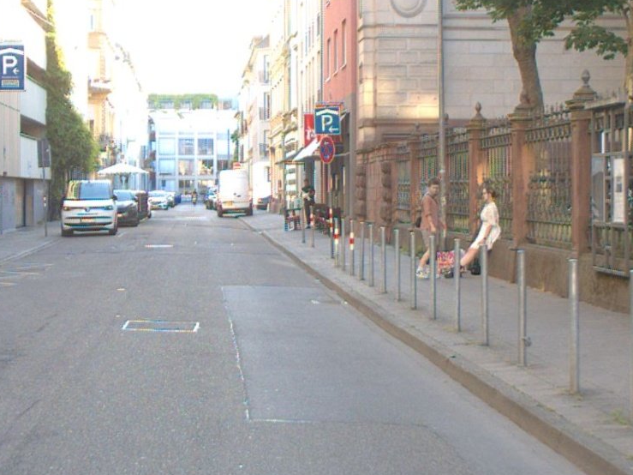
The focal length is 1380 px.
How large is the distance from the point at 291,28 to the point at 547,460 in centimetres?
6185

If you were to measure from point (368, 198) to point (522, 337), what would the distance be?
86.4ft

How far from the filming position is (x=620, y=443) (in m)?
8.44

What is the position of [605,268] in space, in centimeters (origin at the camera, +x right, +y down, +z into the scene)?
(346, 35, 1687)

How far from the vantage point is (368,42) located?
133 ft

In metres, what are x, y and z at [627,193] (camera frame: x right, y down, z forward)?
(3.56, -0.49, 16.11)

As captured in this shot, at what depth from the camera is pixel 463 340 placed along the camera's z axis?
46.4 ft

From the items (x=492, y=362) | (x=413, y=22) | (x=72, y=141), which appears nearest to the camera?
(x=492, y=362)

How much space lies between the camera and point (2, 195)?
49480 mm

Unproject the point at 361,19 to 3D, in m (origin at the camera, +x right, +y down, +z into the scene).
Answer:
(1.34, -6.16, 40.88)

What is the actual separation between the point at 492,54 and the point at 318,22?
1502 centimetres

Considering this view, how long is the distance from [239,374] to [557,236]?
1066cm

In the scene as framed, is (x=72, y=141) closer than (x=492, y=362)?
No

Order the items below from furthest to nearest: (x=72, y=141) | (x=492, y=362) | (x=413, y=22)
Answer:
1. (x=72, y=141)
2. (x=413, y=22)
3. (x=492, y=362)

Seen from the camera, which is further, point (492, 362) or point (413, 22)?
point (413, 22)

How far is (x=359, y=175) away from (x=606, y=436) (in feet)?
109

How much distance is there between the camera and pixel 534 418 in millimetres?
9761

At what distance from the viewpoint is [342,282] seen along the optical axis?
927 inches

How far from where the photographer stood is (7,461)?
7.95m

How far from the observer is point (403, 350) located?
14.3 m

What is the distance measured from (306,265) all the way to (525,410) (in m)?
20.7

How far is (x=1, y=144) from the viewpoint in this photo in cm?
4747
